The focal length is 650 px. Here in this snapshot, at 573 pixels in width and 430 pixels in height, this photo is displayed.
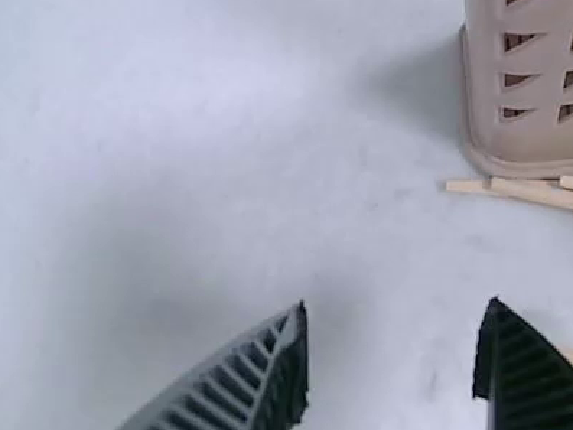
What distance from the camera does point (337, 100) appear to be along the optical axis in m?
0.229

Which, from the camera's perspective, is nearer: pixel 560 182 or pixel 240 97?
pixel 560 182

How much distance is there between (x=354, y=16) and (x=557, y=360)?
170 millimetres

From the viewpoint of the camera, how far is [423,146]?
211mm

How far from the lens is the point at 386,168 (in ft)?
0.694

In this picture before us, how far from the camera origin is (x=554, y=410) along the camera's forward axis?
9.5 centimetres

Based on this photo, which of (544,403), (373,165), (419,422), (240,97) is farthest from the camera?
(240,97)

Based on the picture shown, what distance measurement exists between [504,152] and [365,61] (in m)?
0.068

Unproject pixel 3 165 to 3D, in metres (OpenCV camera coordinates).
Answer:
(-0.107, -0.019, 0.258)

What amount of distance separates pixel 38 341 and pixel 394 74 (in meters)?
0.149

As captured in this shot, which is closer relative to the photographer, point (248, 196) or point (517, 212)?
point (517, 212)

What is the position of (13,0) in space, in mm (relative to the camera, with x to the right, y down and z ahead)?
(-120, -95, 299)

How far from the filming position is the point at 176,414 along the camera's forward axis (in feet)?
0.326

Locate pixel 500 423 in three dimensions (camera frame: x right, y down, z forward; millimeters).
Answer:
(31, 31, 94)

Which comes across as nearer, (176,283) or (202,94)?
(176,283)

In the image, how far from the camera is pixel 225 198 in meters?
0.224

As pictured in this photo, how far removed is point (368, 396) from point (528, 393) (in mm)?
87

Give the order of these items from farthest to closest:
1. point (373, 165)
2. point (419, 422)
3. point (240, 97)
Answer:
point (240, 97)
point (373, 165)
point (419, 422)

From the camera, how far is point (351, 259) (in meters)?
0.201

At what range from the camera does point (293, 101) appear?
0.234m

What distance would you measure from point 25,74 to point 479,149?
0.615ft

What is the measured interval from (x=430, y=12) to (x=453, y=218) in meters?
0.084

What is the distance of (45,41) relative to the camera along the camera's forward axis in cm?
28.2
